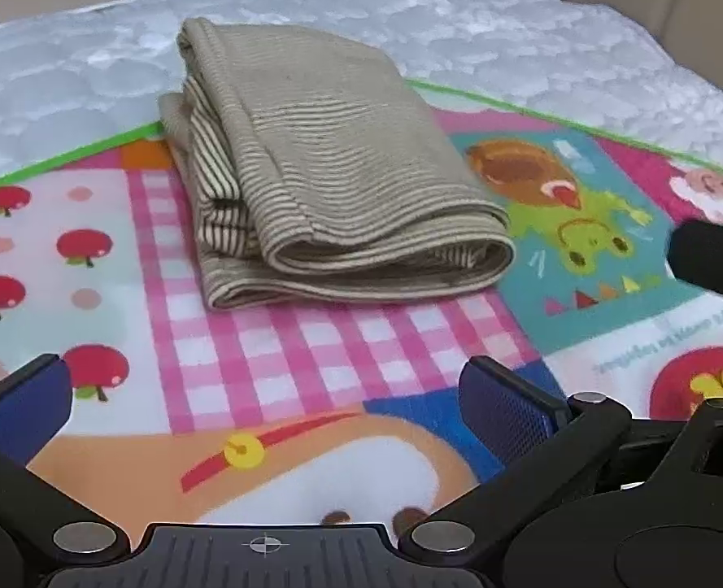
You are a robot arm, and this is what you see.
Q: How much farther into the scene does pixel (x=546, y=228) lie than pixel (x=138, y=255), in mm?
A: approximately 85 mm
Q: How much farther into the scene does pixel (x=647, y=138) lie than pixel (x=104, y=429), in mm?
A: approximately 297 mm
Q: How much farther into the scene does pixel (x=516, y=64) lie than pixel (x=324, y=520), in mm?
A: approximately 367 mm
